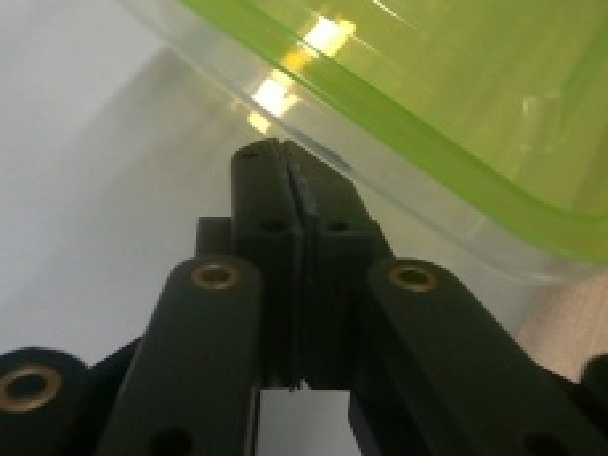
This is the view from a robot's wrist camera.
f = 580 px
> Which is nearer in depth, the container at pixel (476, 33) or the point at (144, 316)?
the point at (144, 316)
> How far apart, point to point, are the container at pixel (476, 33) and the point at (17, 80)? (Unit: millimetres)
around 128 mm
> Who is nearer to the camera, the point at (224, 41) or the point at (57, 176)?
the point at (57, 176)
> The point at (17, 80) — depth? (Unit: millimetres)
around 123 mm
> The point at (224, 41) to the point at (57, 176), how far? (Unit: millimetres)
around 52 mm
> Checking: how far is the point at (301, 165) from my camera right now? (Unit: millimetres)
around 114 mm
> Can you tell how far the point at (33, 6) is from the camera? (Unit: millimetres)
around 131 mm
